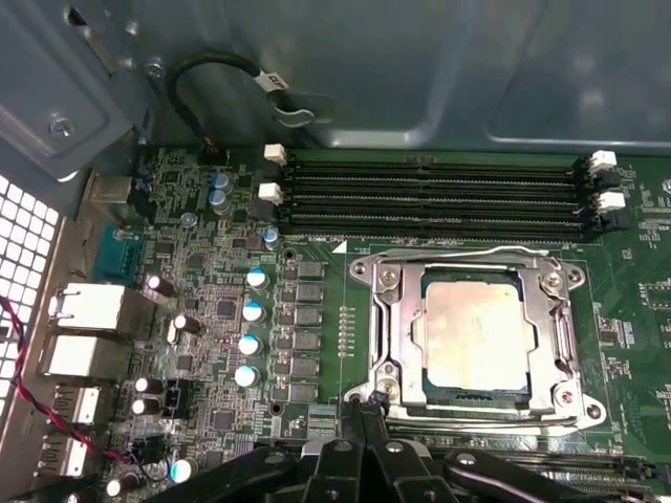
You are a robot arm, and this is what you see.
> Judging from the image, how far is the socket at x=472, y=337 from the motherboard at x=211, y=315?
11.2 centimetres
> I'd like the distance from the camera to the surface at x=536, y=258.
18.3 centimetres
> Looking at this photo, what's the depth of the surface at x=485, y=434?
16.2 centimetres
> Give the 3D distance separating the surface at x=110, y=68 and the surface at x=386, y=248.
12.8 centimetres
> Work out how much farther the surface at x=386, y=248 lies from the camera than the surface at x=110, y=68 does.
5.0 centimetres
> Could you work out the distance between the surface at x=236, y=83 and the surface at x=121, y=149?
6.8 centimetres
